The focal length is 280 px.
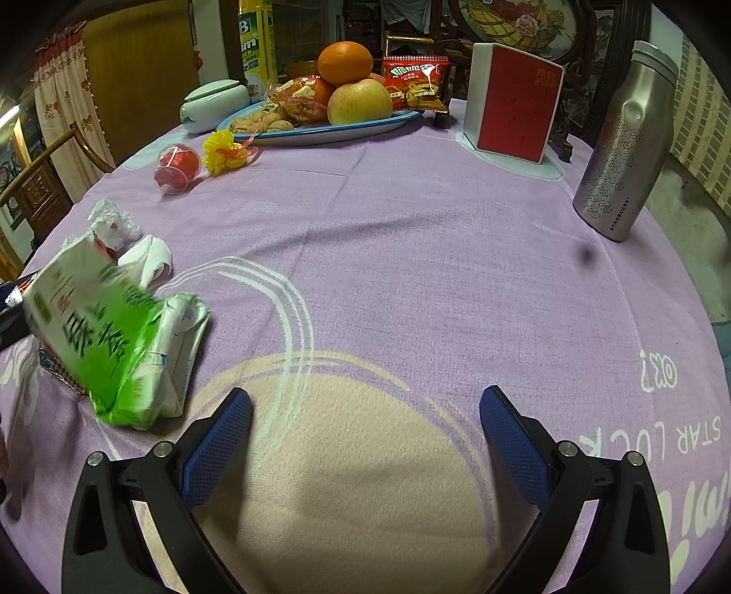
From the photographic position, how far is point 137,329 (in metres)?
0.100

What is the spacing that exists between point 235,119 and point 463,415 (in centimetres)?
45.2

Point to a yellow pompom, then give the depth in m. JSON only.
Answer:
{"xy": [223, 150], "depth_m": 0.228}

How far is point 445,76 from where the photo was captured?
27.9 cm

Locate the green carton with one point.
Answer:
(104,328)

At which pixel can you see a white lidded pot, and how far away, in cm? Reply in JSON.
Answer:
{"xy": [214, 105], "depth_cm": 33.8}

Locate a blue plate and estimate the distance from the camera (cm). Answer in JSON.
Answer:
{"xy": [320, 133], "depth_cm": 25.5}

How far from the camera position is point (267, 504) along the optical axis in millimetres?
87

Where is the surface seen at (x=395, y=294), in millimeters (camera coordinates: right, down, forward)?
(15, -9, 147)

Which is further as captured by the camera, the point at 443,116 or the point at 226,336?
the point at 443,116

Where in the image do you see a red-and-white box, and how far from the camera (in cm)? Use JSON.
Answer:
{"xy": [514, 110], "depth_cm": 22.8}

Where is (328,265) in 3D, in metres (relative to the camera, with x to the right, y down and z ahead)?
(-0.022, -0.027, 0.160)

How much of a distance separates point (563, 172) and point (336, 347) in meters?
0.372

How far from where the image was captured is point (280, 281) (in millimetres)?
153

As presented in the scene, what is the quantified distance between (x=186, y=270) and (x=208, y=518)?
5.98 inches

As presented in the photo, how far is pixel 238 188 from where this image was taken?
22.3cm

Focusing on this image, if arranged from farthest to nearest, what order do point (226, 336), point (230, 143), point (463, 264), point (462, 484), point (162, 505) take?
1. point (230, 143)
2. point (463, 264)
3. point (226, 336)
4. point (462, 484)
5. point (162, 505)

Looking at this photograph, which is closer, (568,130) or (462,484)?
(462,484)

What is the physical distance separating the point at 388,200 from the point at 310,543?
0.214 metres

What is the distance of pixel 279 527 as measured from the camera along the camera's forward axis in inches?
3.21

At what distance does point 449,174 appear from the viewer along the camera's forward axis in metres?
0.232

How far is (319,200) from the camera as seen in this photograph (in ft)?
0.663
